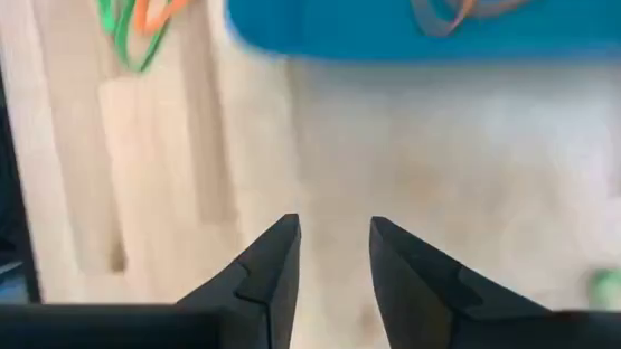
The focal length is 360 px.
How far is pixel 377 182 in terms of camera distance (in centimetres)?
19.0

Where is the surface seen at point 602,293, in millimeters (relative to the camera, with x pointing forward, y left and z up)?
(165, -131, -54)

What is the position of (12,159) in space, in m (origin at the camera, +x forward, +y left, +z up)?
(0.272, 0.229, 0.012)

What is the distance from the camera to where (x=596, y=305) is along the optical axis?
0.17 m

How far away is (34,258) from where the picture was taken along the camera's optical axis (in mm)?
280

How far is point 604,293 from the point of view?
0.539 feet

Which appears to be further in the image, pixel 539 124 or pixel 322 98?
pixel 322 98

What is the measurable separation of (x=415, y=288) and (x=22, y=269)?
0.33 meters

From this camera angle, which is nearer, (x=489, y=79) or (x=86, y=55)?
(x=489, y=79)

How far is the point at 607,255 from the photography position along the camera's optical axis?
0.534ft

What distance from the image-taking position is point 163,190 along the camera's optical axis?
0.763 feet

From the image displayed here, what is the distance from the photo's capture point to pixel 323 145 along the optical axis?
19.6cm

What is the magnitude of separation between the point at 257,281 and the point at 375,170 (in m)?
0.13

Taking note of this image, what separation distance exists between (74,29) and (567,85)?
28.9cm

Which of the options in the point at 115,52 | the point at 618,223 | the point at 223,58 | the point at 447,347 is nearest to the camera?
the point at 447,347

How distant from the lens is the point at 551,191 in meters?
0.17

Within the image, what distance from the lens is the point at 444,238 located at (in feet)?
0.60

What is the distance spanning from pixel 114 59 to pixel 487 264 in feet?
0.82

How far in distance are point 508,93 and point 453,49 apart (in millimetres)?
32

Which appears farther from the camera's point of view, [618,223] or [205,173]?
[205,173]

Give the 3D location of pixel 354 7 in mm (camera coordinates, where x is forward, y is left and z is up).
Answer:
(180, -22, 84)

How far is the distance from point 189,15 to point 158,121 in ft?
0.22

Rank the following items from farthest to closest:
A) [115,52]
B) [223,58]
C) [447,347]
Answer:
[115,52] > [223,58] > [447,347]
